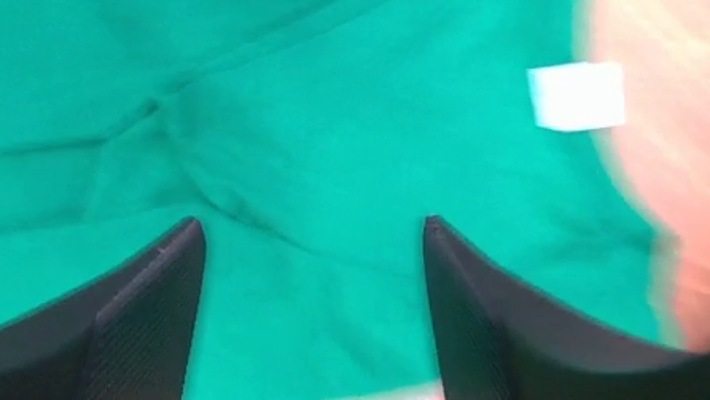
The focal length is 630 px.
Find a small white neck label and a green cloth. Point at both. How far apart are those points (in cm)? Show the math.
Small white neck label: at (577, 96), depth ≈ 32.2 cm
Green cloth: at (308, 85), depth ≈ 30.5 cm
Difference across the image ≈ 13.8 cm
Depth difference = 32.2 - 30.5 = 1.7 cm
Straight-line distance = sqrt(difference across the image^2 + depth difference^2) = sqrt(13.8^2 + 1.7^2) = 13.9 cm
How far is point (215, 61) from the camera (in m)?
0.302
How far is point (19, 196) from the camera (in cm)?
29.3
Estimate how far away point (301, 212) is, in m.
0.304
